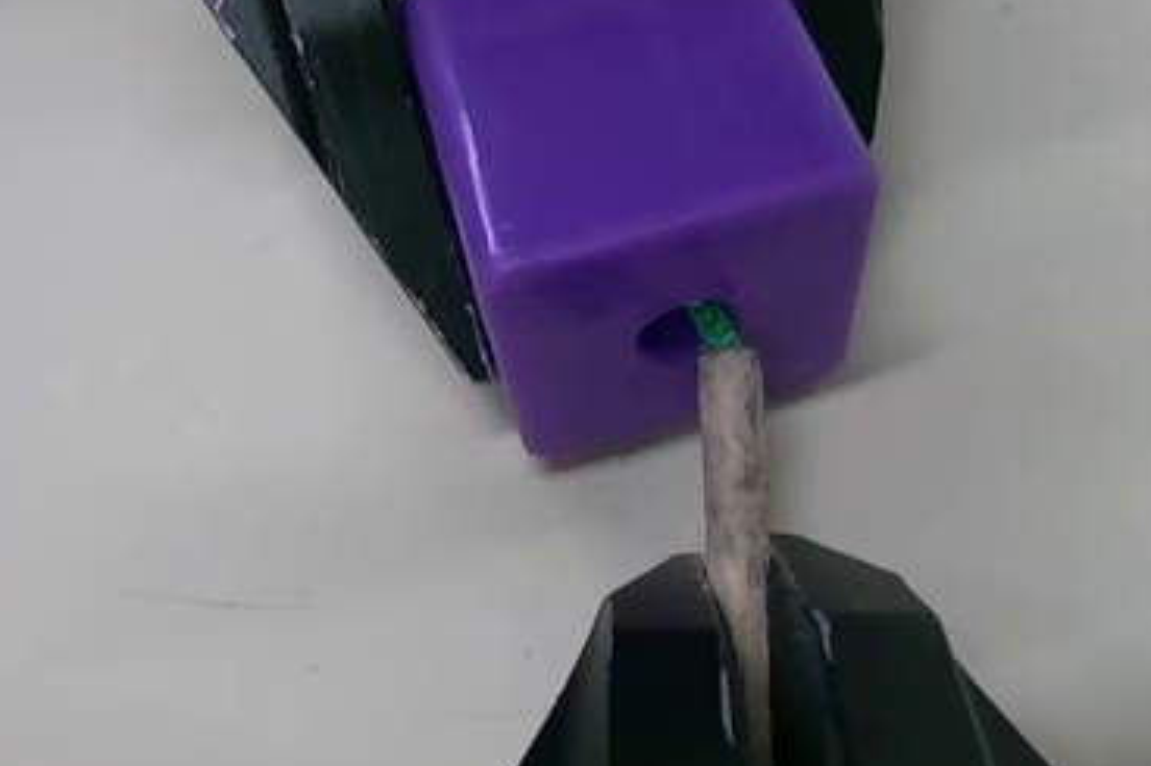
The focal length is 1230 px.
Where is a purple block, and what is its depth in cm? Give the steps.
Location: (652, 148)
Edges: (462, 230), (851, 123)
Size in the image = sqrt((851 - 462)^2 + (230 - 123)^2) = 403 px
Actual size ≈ 3.0 cm
Depth = focal length * actual size / size in the image = 1230 * 3.0 / 403 = 9.2 cm
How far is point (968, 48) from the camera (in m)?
0.123
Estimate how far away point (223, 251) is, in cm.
12.2
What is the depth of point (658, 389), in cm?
10.0
